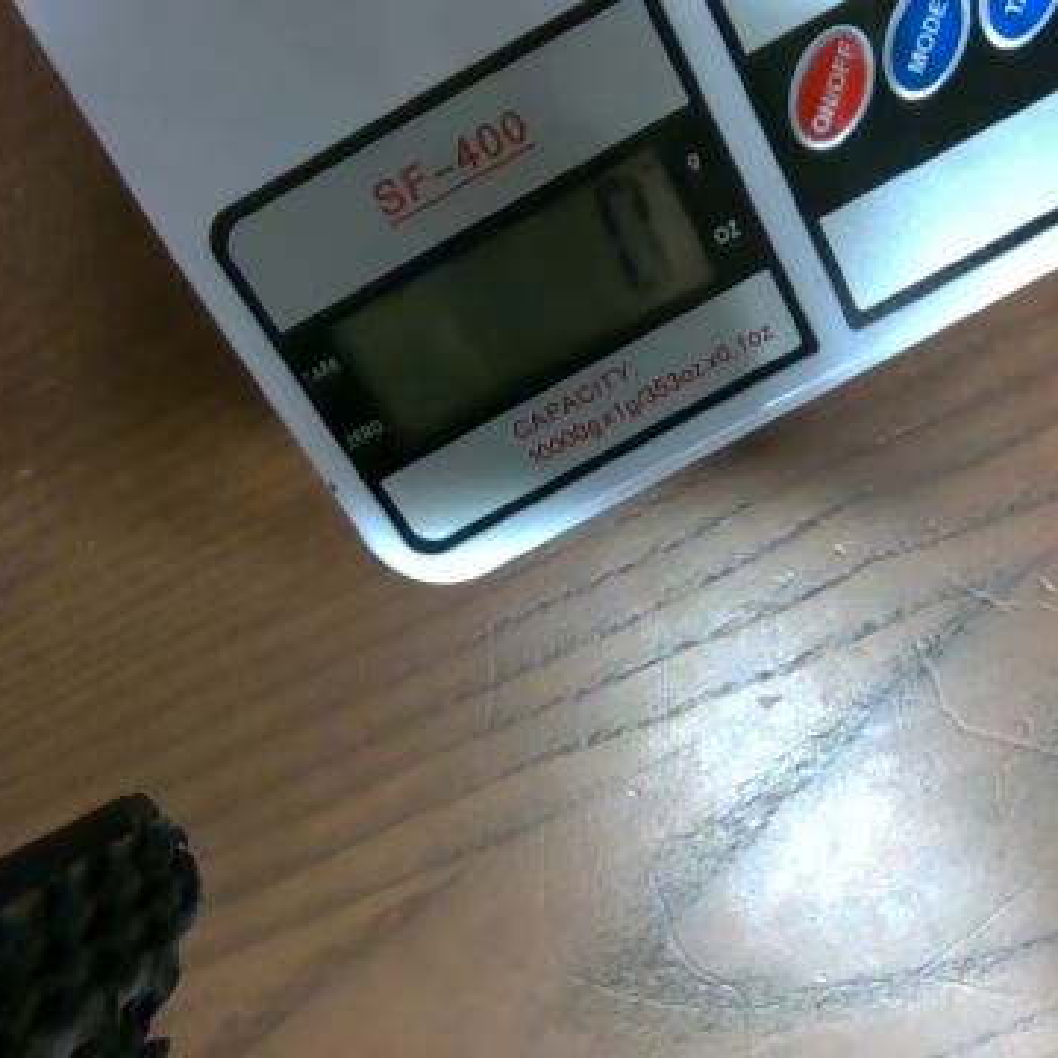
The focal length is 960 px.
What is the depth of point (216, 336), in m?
0.153
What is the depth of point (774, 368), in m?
0.141
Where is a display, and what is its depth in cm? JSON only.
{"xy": [492, 324], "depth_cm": 13.6}
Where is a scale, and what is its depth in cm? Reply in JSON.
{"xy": [556, 224], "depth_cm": 13.2}
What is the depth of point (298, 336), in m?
0.134
